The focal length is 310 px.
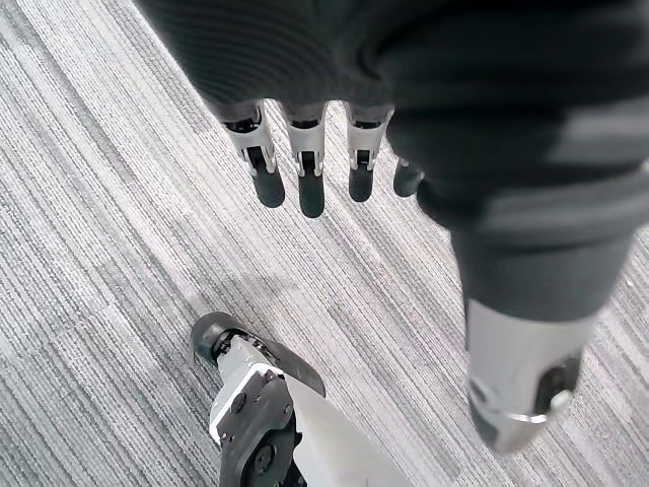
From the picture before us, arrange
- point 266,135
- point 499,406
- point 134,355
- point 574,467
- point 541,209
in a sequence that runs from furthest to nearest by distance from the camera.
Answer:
point 574,467 > point 134,355 > point 266,135 > point 499,406 > point 541,209

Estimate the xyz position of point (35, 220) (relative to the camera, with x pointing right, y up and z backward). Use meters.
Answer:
(-0.379, 0.040, -0.388)

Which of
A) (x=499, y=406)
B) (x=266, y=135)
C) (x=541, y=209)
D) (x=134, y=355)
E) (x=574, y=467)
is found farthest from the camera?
(x=574, y=467)

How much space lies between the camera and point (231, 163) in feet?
1.519

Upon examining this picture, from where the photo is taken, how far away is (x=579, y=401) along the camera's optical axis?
0.504 m

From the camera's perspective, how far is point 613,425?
510 mm

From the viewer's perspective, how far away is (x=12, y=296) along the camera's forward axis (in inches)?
14.43

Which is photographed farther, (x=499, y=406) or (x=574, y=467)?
(x=574, y=467)

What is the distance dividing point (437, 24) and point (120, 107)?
21.26 inches

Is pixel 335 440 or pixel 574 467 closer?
pixel 335 440

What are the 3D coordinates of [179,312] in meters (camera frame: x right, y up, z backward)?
(-0.205, -0.081, -0.409)

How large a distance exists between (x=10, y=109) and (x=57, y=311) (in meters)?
0.280

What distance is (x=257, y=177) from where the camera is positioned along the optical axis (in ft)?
0.523

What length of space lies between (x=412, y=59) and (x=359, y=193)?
0.134 meters

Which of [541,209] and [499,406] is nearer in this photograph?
[541,209]

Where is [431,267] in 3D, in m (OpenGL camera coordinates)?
(0.160, -0.024, -0.498)

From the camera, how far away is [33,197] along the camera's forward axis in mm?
391

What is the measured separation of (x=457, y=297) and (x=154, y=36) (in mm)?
623

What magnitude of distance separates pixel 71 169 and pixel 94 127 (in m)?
0.067

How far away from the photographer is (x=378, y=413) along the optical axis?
0.432 meters

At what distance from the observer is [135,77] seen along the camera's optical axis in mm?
447

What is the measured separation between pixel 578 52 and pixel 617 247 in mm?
31

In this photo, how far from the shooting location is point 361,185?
0.170 m
